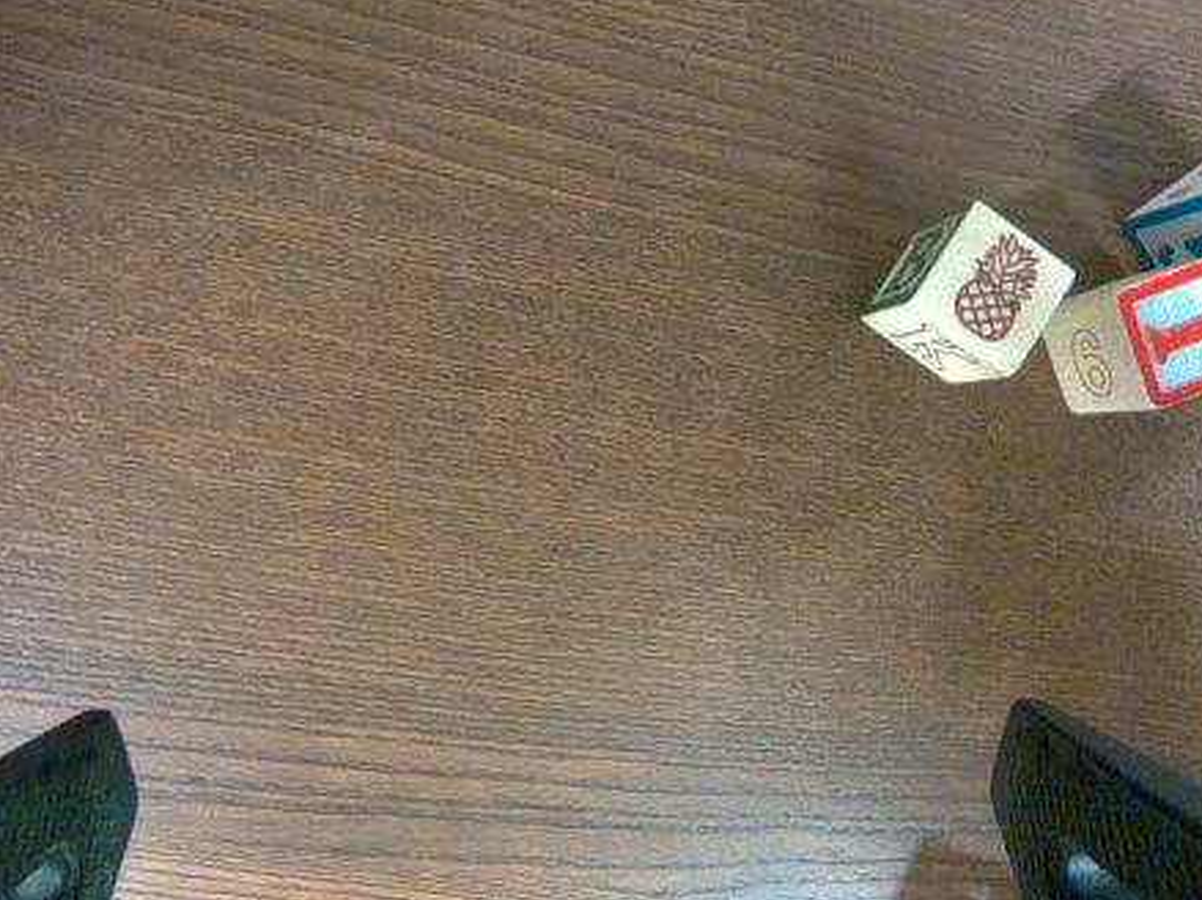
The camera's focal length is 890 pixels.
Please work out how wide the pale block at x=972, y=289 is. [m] 0.037 metres
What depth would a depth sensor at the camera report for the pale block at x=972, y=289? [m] 0.206 metres
